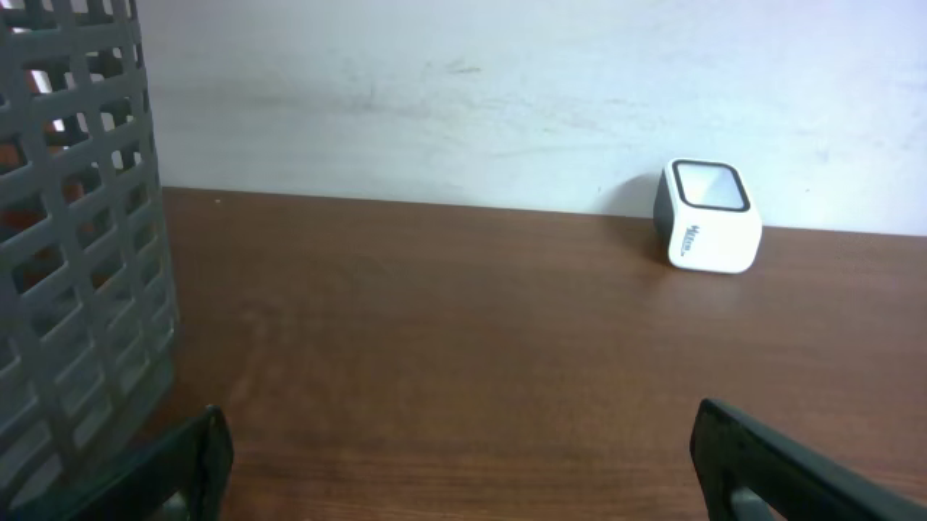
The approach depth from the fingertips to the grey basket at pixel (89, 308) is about 11.8 centimetres.
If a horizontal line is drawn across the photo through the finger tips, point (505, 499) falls below it.
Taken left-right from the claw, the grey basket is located 17.9 centimetres left.
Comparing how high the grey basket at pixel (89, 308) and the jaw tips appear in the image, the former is higher.
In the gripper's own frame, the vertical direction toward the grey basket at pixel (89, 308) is down.
